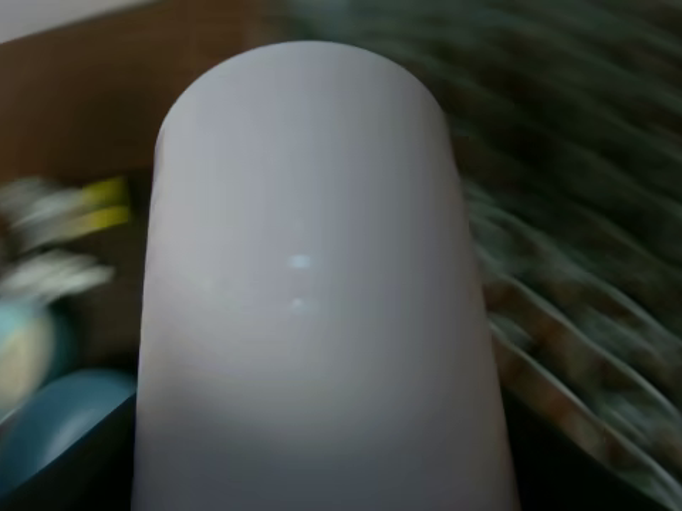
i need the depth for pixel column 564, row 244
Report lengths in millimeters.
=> It's 348 mm away.
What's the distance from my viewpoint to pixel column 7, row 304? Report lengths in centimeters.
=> Roughly 47.2 cm.
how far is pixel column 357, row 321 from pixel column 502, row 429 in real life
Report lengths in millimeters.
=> Looks like 36 mm.
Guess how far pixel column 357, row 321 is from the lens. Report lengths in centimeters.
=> 6.7 cm.
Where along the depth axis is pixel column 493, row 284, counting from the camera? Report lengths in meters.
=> The camera is 0.359 m from pixel column 493, row 284.
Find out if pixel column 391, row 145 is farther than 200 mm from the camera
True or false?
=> false
